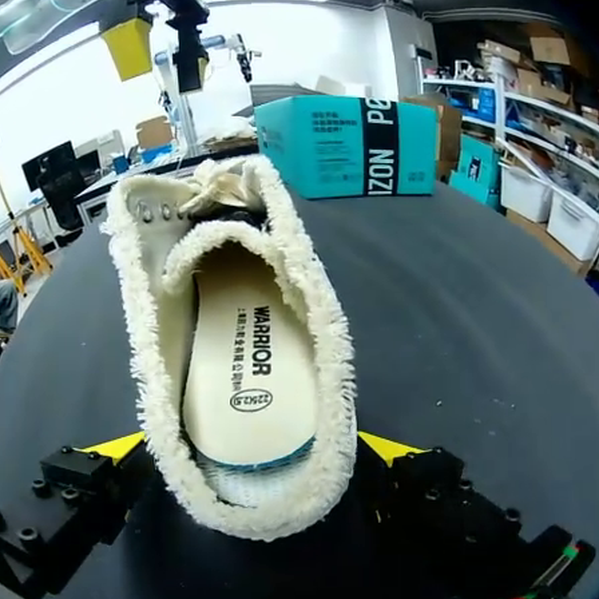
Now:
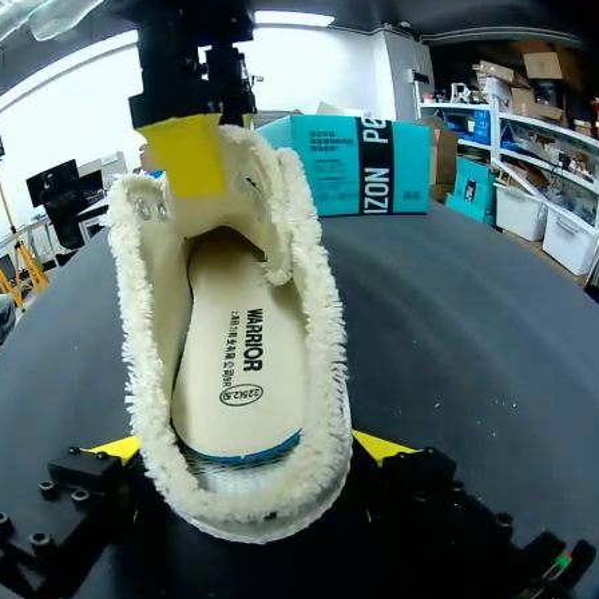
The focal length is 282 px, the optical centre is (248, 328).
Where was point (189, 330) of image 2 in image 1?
[195, 335]
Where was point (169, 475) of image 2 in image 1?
[189, 489]
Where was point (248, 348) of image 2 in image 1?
[256, 350]
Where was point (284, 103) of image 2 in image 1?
[282, 77]
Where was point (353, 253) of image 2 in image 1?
[358, 239]
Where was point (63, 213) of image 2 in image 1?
[61, 196]
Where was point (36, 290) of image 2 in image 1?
[37, 273]
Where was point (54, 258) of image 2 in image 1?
[53, 240]
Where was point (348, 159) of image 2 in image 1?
[351, 141]
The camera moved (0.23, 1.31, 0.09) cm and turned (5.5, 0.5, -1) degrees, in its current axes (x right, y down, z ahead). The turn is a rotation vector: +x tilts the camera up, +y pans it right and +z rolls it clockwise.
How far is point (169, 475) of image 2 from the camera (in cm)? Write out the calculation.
Same point in image 1: (189, 489)
Lens distortion: too large to triangulate
Depth by eye: about 6.3 cm
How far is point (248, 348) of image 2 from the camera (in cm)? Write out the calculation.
Same point in image 1: (256, 350)
Lens distortion: small
Corrected for the turn = (256, 350) rotated by (-5.5, -0.5, 1) degrees = (253, 378)
Parallax in y = 378 - 348 = 30 px
Pixels from centre = 378 - 328 = 50 px
Depth = (focal length * move down - pixels from centre * move ahead) / parallax = (282 * 1.31 - 50 * 0.09) / 30 = (369.42 - 4.5) / 30 = 364.92 / 30 = 12.2 cm
